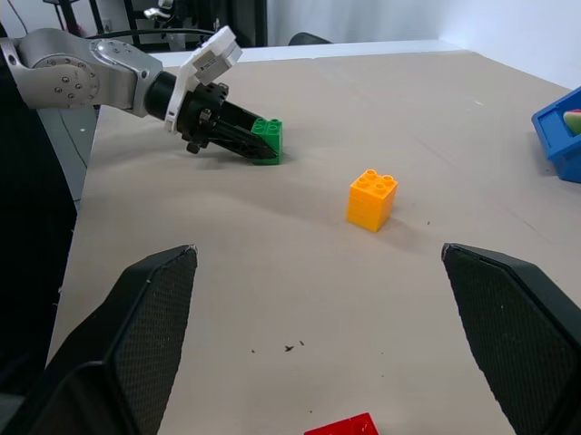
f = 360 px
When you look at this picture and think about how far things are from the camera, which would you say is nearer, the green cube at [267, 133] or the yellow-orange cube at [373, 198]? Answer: the yellow-orange cube
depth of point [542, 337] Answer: 65 millimeters
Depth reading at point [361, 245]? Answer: 304 millimeters
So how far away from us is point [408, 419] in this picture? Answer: 193 millimeters
